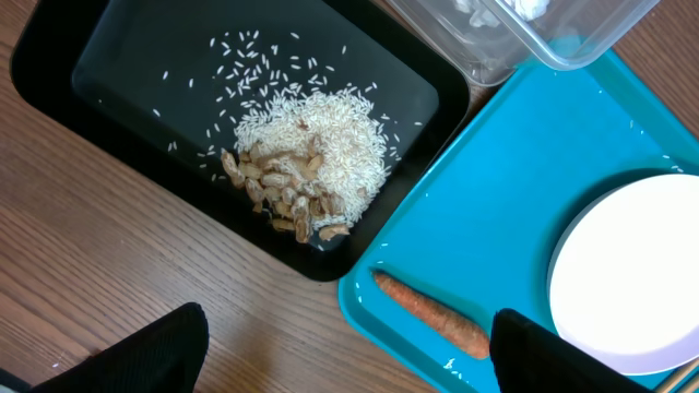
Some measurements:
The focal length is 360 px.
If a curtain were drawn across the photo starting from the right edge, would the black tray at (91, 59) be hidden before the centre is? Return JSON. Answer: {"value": "no"}
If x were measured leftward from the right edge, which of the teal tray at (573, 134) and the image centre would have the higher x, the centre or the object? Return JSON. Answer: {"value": "the centre"}
